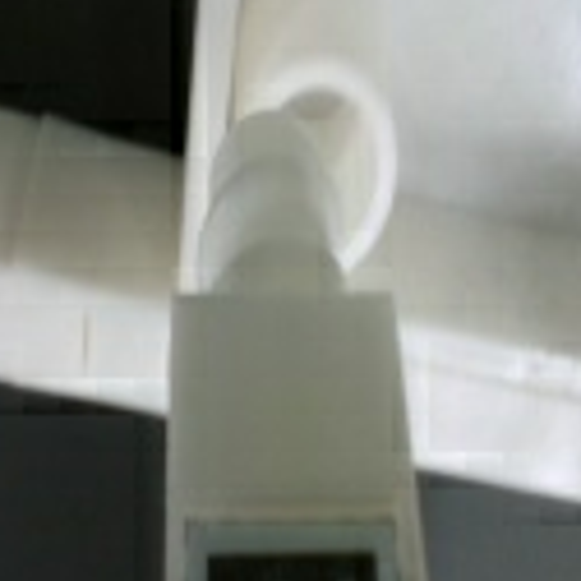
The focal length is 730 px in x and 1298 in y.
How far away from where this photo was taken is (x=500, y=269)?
0.602ft

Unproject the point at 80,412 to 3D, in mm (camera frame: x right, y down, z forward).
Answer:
(-64, 21, 220)

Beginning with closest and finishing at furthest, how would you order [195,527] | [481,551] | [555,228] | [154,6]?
[195,527], [154,6], [555,228], [481,551]

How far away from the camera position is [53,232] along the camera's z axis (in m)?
0.165

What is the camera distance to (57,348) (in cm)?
16.7

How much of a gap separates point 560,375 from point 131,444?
125mm

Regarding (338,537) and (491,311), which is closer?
(338,537)

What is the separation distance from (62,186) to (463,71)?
9.6 cm

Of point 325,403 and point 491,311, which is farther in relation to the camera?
point 491,311

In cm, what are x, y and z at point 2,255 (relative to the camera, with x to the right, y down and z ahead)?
(-6.4, -0.4, 16.0)

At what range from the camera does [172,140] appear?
18.1 centimetres

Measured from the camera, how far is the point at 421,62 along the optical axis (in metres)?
0.173

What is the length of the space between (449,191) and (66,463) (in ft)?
0.419

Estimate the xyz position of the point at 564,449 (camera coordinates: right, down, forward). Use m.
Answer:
(0.069, 0.023, 0.187)

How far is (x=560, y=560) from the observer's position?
0.257m

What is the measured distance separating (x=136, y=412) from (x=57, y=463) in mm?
30

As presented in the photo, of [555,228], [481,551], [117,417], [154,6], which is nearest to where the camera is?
[154,6]

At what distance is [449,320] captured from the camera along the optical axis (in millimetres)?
171

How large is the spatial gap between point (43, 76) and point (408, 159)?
89 mm

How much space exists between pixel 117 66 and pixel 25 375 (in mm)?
47

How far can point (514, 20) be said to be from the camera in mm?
170

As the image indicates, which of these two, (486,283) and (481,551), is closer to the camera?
(486,283)

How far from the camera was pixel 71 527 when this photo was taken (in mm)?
243
